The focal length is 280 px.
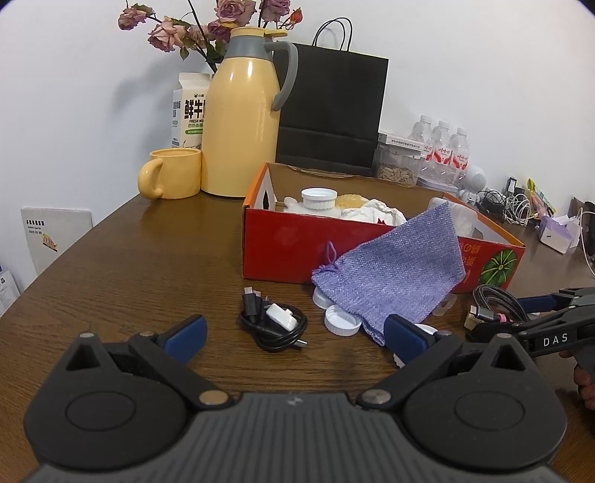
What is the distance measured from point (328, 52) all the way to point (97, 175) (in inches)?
28.73

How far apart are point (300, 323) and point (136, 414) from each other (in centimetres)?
14.7

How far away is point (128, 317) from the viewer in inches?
7.40

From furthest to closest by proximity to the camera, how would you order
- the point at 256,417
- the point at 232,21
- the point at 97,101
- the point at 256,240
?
the point at 97,101, the point at 232,21, the point at 256,240, the point at 256,417

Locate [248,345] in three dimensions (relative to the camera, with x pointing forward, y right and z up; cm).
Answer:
(18.7, -3.3, -6.9)

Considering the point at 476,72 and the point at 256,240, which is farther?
the point at 476,72

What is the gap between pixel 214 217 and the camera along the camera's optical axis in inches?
15.21

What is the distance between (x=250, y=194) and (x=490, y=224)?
1.075 ft

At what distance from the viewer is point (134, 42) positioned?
510 mm

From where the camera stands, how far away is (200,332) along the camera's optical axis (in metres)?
0.13

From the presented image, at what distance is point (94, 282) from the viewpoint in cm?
21.7

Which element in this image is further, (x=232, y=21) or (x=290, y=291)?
(x=232, y=21)

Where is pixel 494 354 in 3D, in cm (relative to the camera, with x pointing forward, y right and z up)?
(7.1, 6.7, -3.6)

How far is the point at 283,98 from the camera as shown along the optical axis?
408mm

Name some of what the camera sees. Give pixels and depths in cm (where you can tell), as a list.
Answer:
- white adapter (282, 317): 18.6 cm
- braided cable (494, 303)
- yellow thermos (241, 125): 41.9 cm
- purple fabric pouch (394, 282): 24.7 cm
- red box (279, 245): 23.9 cm

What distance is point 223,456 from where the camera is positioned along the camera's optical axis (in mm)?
40

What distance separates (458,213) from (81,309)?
0.47 meters

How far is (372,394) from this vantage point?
0.06 m
